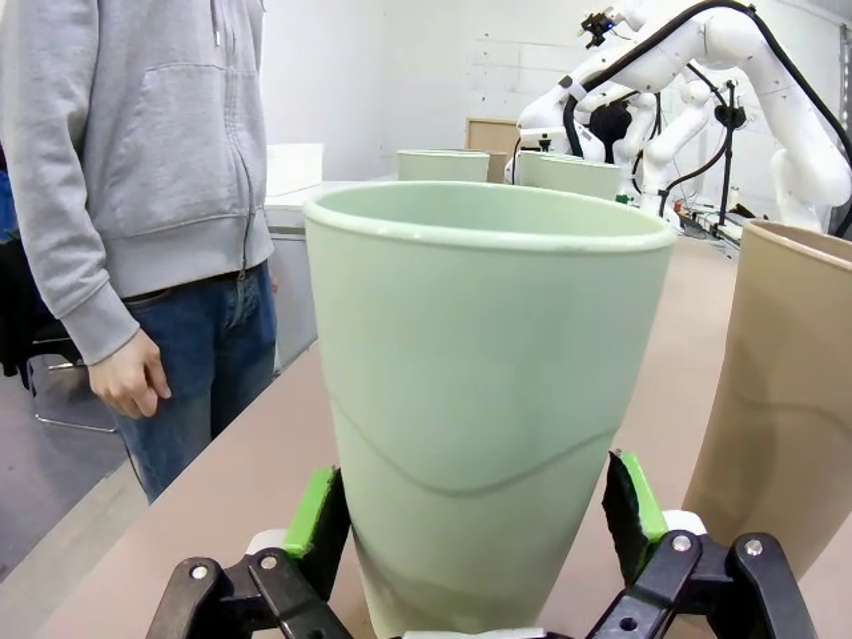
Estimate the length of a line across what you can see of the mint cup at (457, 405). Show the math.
Actual size: about 5.7 cm
Edge pixels: (333, 413), (630, 395)
Size in pixels = sqrt((630 - 333)^2 + (413 - 395)^2) = 298 px
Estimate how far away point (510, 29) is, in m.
3.185
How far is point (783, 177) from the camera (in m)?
0.779
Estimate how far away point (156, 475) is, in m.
0.638
